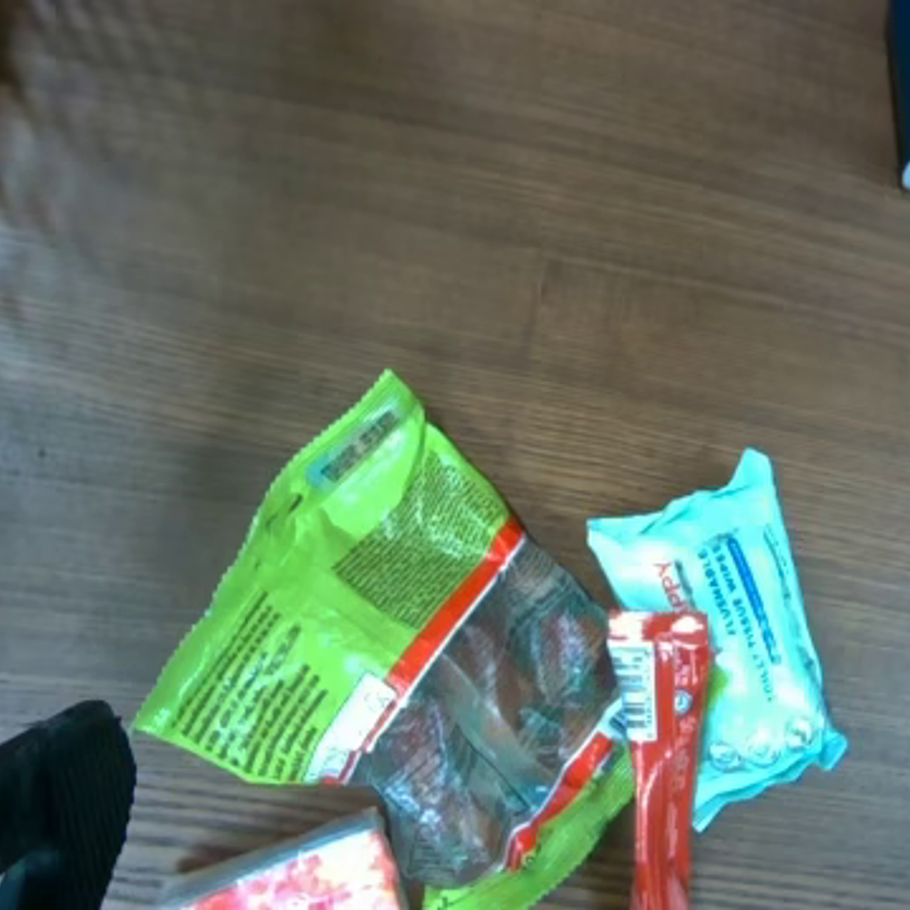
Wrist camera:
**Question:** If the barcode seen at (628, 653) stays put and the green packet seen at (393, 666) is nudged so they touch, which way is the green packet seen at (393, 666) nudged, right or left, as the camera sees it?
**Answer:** Right.

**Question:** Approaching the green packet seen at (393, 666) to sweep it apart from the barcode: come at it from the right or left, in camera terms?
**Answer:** Right.

